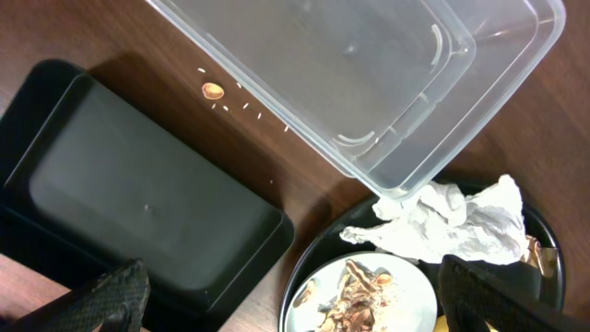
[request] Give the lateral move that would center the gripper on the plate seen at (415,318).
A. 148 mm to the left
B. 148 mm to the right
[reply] B
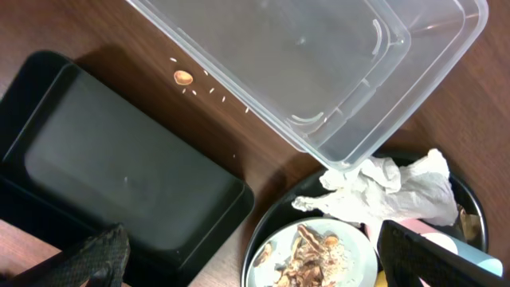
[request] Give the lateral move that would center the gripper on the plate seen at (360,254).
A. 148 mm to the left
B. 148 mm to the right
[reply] B
